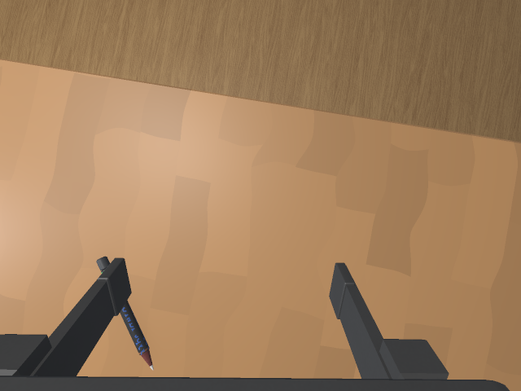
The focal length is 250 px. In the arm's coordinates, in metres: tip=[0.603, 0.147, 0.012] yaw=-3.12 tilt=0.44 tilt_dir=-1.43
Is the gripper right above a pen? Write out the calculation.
Pen: pixel (131, 322)
Going straight down, the gripper lands at: (244, 250)
Offset right in the picture ≈ -0.088 m
Offset up in the picture ≈ -0.059 m
Picture right, in the arm's axes = (cos(yaw), sin(yaw)) = (cos(-3.12), sin(-3.12)) = (-1.000, -0.022)
Picture up, in the arm's axes = (-sin(yaw), cos(yaw)) = (0.022, -1.000)
Move = offset right × picture right + offset up × picture up = -0.088 × (-1.000, -0.022) + (-0.059) × (0.022, -1.000) = (0.087, 0.061) m
Goal = tip + move = (0.603, 0.147) + (0.087, 0.061) = (0.690, 0.208) m
Length of the move = √(0.087² + 0.061²) = 0.106 m
Lined up (within 0.02 m)? 0.106 ≥ 0.02, so no
